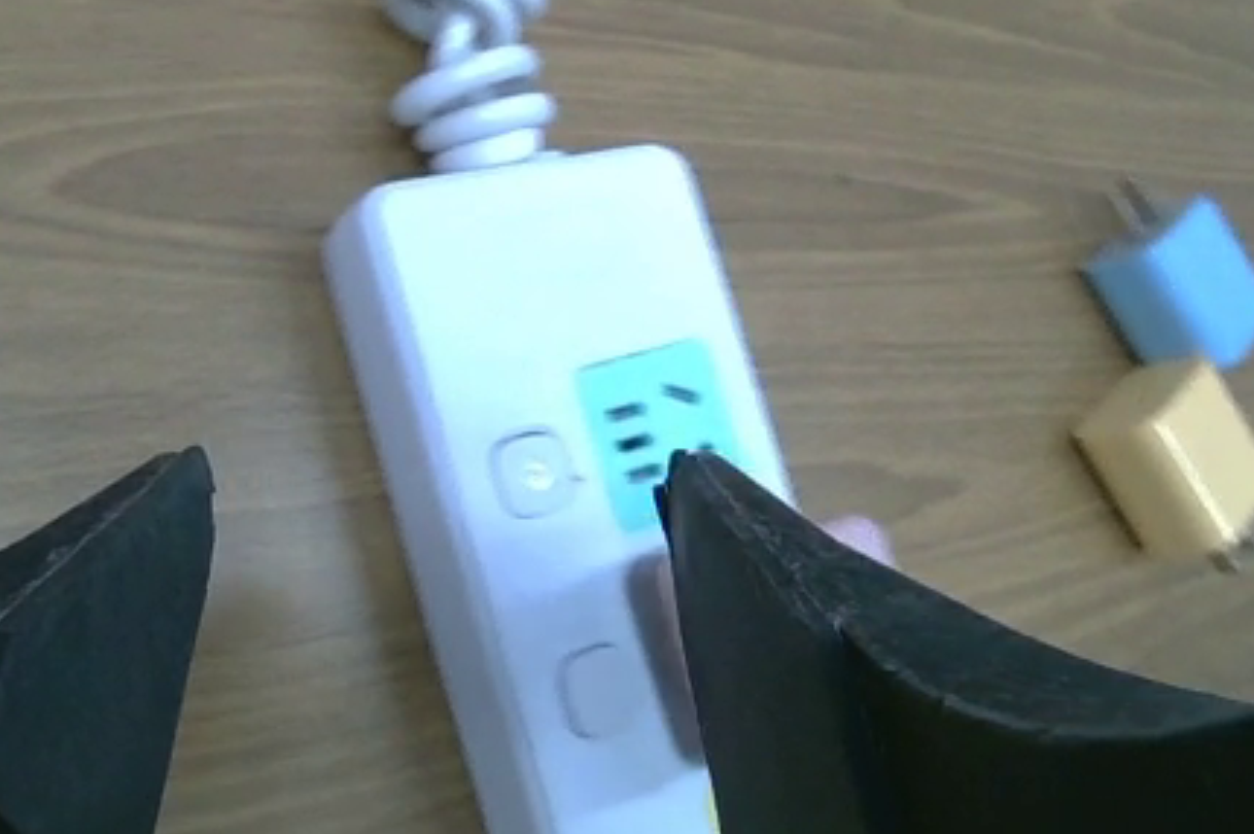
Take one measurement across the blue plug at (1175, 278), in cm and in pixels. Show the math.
Actual size ≈ 6.0 cm
Edge pixels: (1121, 192), (1229, 365)
Size in the image = √((1229 − 1121)² + (365 − 192)²) = 204 px
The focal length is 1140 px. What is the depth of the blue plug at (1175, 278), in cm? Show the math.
Depth = focal length × actual size ÷ size in the image = 1140 × 6.0 ÷ 204 = 33.5 cm
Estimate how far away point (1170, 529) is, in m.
0.315
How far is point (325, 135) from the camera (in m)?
0.246
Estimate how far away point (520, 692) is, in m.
0.204
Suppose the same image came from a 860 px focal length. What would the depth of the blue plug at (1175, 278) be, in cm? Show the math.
Depth = focal length × actual size ÷ size in the image = 860 × 6.0 ÷ 204 = 25.3 cm
